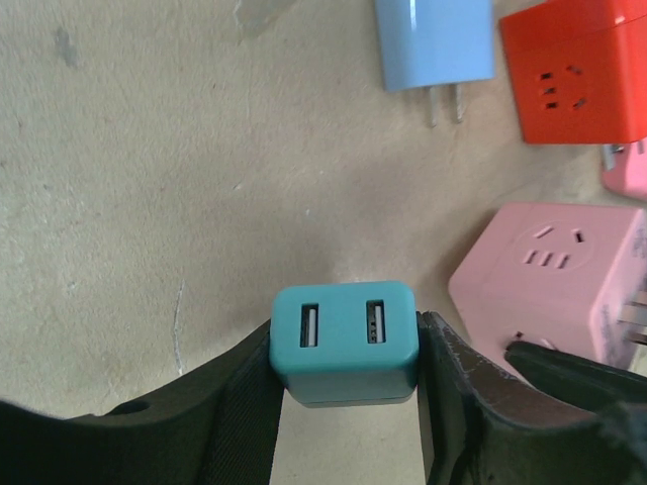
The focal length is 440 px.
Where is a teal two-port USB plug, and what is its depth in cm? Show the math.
Pixel: (344, 342)
Edges: (270, 349), (418, 340)
Apparent size = sqrt((418 - 270)^2 + (349 - 340)^2) = 148 px
Physical size: about 3.8 cm
Distance from the camera = focal length * physical size / apparent size = 440 * 3.8 / 148 = 11.3 cm
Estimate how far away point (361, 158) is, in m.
0.18
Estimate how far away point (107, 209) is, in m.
0.14
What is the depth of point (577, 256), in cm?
16.1
